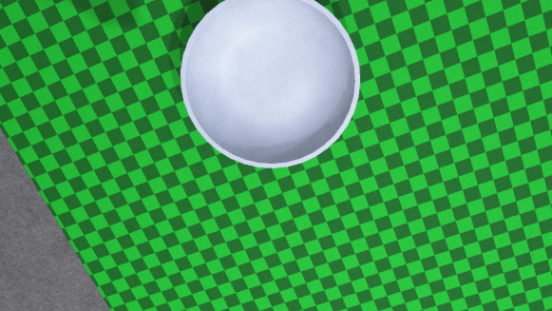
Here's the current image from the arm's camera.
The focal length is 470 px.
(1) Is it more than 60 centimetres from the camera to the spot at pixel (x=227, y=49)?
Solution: no
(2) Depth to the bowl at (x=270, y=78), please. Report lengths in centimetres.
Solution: 30.0 centimetres
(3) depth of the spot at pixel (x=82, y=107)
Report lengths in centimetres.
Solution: 31.6 centimetres
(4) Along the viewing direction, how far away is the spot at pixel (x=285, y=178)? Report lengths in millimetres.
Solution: 326 millimetres
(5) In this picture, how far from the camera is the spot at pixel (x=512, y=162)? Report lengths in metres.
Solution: 0.316 metres
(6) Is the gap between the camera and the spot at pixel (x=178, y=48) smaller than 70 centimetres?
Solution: yes
